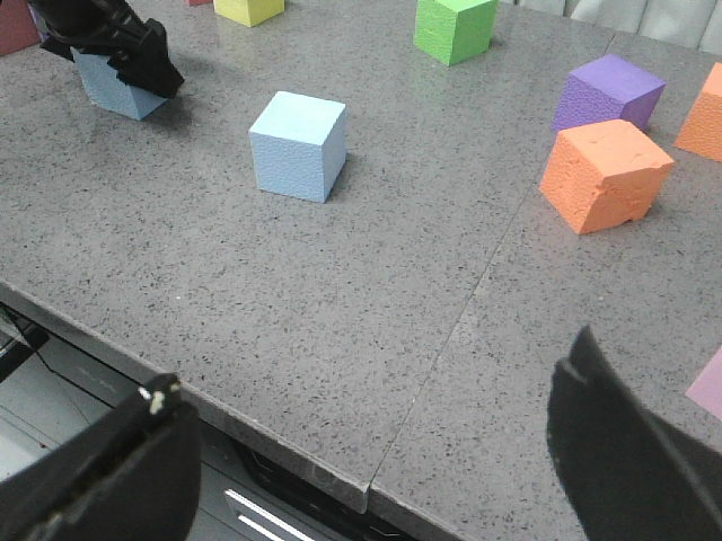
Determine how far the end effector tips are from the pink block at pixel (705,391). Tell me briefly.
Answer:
30.6 cm, roughly.
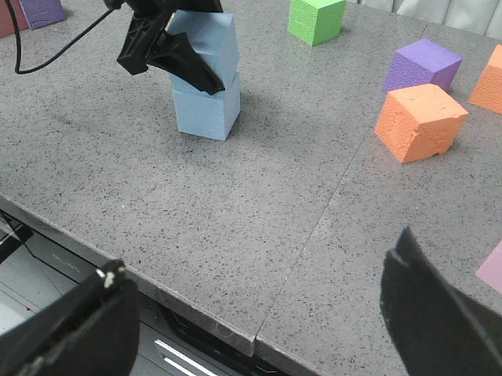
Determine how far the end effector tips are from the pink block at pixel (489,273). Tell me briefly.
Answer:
30.6 cm, roughly.
